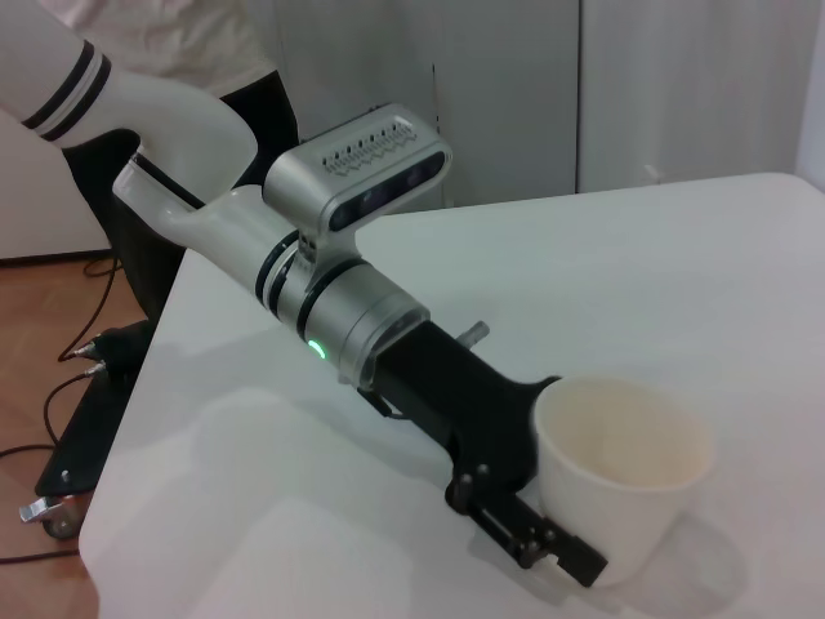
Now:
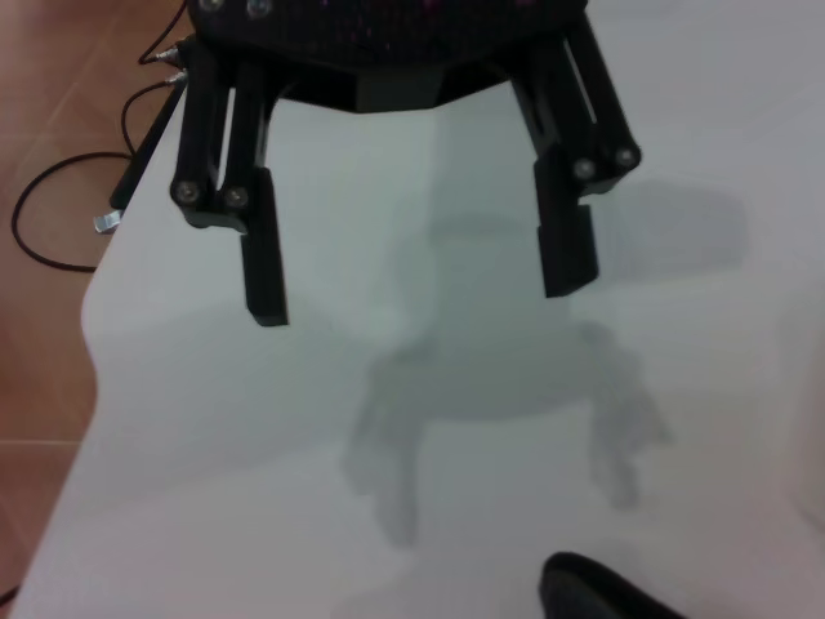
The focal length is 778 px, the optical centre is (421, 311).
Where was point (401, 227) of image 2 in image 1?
[309, 447]
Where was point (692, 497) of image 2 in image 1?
[520, 592]
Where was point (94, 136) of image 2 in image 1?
[16, 432]
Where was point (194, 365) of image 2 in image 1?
[166, 564]
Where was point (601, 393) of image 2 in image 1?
[456, 536]
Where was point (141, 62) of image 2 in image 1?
[60, 360]
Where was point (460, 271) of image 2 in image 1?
[354, 470]
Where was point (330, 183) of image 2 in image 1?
[255, 424]
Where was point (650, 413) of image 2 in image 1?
[489, 544]
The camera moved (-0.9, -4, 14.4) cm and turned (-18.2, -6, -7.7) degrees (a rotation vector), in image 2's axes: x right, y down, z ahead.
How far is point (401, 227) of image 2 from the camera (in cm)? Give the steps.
Match in image 1: (309, 447)
Lens distortion: small
Without the rotation = (309, 447) rotated by (18.2, 6, 7.7) degrees = (391, 188)
Disparity in y = 188 - 227 = -39 px
Pixels from centre = 188 - 311 = -123 px
Depth = (focal length * move down - pixels from centre * move ahead) / disparity = (778 * (-4) - (-123) * 14.4) / (-39) = (-3112 - (-1771.2)) / (-39) = -1340.8 / (-39) = 34.4 cm
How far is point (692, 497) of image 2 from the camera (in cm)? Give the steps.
Match in image 1: (520, 592)
Lens distortion: small
Without the rotation = (520, 592) rotated by (18.2, 6, 7.7) degrees = (575, 352)
Disparity in y = 352 - 497 = -145 px
Pixels from centre = 352 - 311 = 41 px
Depth = (focal length * move down - pixels from centre * move ahead) / disparity = (778 * (-4) - 41 * 14.4) / (-145) = (-3112 - 590.4) / (-145) = -3702.4 / (-145) = 25.5 cm
